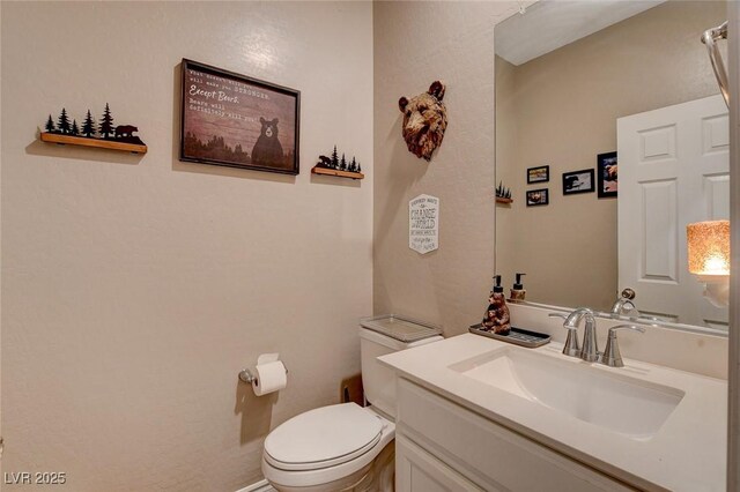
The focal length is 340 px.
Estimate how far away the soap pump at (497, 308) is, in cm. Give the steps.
Opposite edges: (500, 275), (485, 331)
Real span ≈ 21.9 cm
Span in pixels = √((500 − 485)² + (331 − 275)²) = 58 px
Distance = focal length × real span ÷ span in pixels = 340 × 21.9 ÷ 58 = 128.4 cm
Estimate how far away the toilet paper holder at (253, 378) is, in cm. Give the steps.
Opposite edges: (238, 379), (285, 366)
Real span ≈ 22.1 cm
Span in pixels = √((285 − 238)² + (379 − 366)²) = 49 px
Distance = focal length × real span ÷ span in pixels = 340 × 22.1 ÷ 49 = 153.3 cm
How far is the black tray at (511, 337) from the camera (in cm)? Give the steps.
Opposite edges: (469, 326), (548, 343)
Real span ≈ 28.7 cm
Span in pixels = √((548 − 469)² + (343 − 326)²) = 81 px
Distance = focal length × real span ÷ span in pixels = 340 × 28.7 ÷ 81 = 120.5 cm
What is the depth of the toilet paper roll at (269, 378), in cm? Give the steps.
Opposite edges: (269, 362), (269, 394)
Real span ≈ 14.3 cm
Span in pixels = 394 − 362 = 32 px
Distance = focal length × real span ÷ span in pixels = 340 × 14.3 ÷ 32 = 151.9 cm
